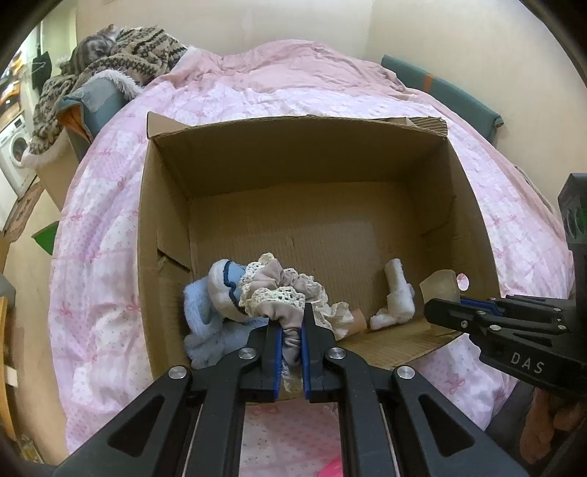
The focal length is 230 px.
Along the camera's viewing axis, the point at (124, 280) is 208 mm out.
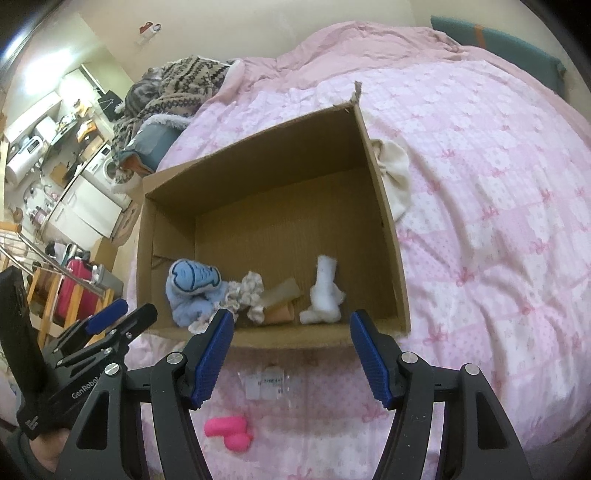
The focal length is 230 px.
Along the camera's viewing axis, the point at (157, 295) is 254 mm out.
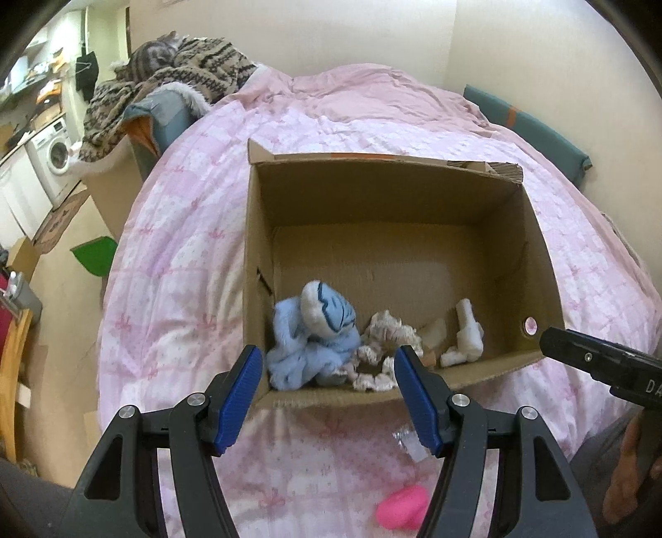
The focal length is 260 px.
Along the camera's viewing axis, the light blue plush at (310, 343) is 205 mm out.
